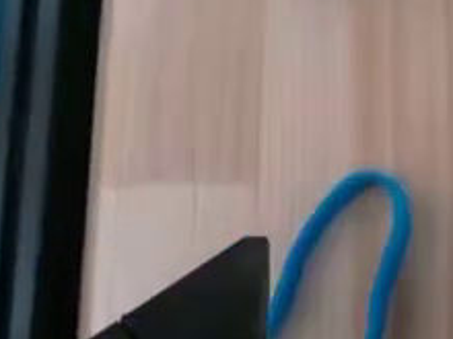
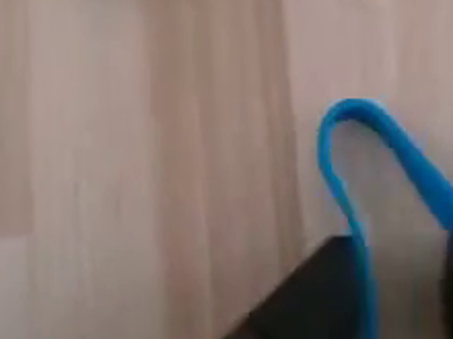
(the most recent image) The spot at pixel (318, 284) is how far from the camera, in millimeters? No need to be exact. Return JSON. {"estimate_mm": 85}
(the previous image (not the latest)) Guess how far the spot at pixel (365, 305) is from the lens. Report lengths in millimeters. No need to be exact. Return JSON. {"estimate_mm": 134}
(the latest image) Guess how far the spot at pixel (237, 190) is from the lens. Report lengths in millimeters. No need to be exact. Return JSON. {"estimate_mm": 102}
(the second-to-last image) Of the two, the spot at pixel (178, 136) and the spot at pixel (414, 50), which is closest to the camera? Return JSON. {"estimate": "spot at pixel (414, 50)"}
